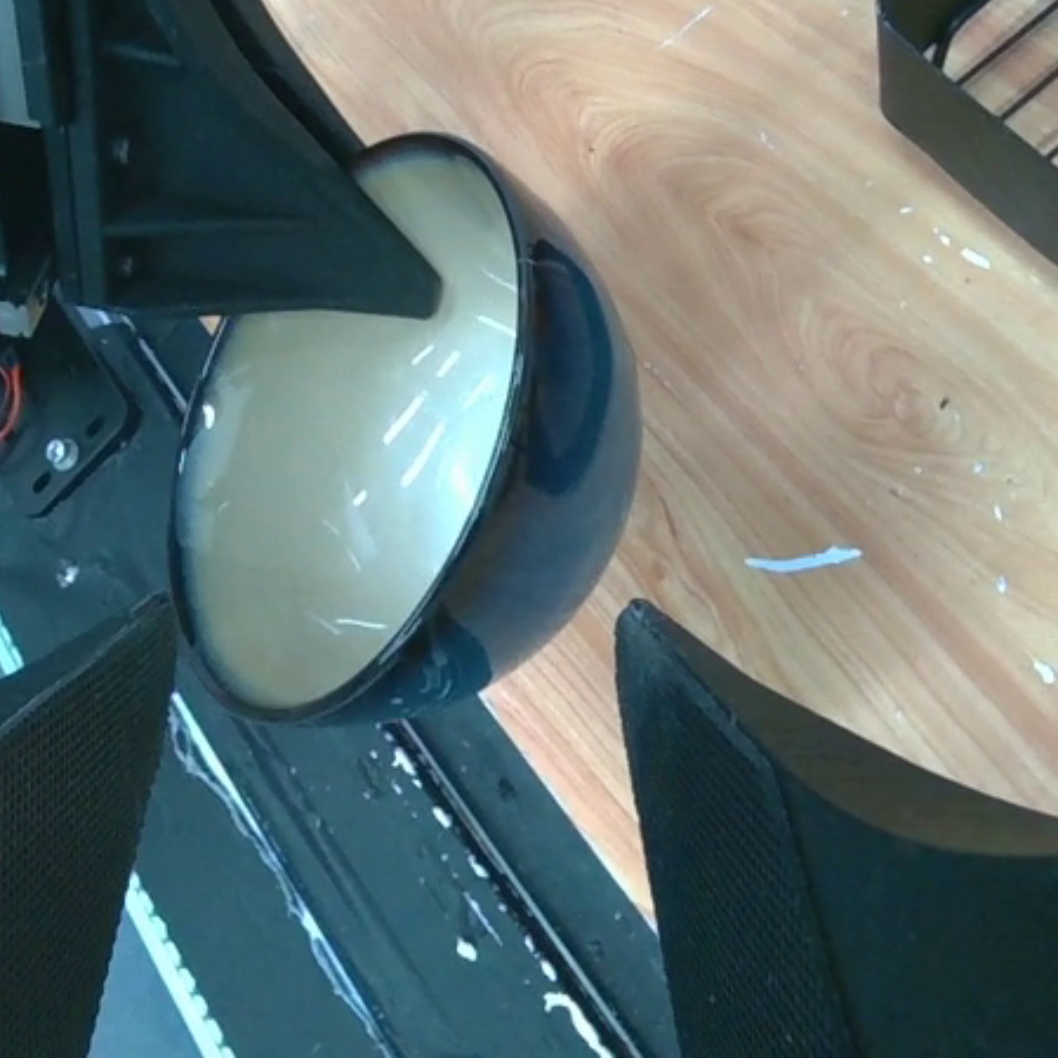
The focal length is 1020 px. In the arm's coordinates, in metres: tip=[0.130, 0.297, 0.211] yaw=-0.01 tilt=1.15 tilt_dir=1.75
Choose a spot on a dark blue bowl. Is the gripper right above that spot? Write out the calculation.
Dark blue bowl: pixel (507, 587)
Spot straight below the gripper: (445, 631)
Error right in the image ~ 0.010 m
Error up in the image ~ 0.007 m
Image right, in the arm's axes = (cos(yaw), sin(yaw)) = (cos(-0.01), sin(-0.01)) = (1.000, -0.010)
Image up, in the arm's axes = (-sin(yaw), cos(yaw)) = (0.010, 1.000)
Move = error right * image right + error up * image up = 0.010 * (1.000, -0.010) + 0.007 * (0.010, 1.000) = (0.010, 0.007) m
Target = tip + move = (0.130, 0.297) + (0.010, 0.007) = (0.140, 0.304) m
Length of the move = sqrt(0.010**2 + 0.007**2) = 0.012 m
Lined up (within 0.02 m)? 0.012 < 0.02, so yes
